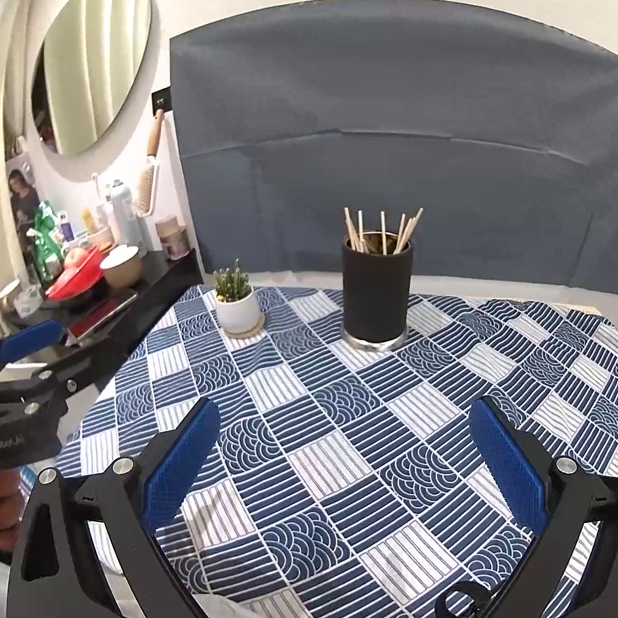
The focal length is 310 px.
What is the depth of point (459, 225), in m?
0.592
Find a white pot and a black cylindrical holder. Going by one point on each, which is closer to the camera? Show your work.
White pot: at (239, 317), depth ~ 50.4 cm
Black cylindrical holder: at (376, 279), depth ~ 42.7 cm
Comparison: 42.7 < 50.4
Closer: black cylindrical holder
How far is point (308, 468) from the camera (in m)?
0.326
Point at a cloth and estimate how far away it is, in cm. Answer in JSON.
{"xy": [345, 495], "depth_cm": 29.6}
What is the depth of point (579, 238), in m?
0.542
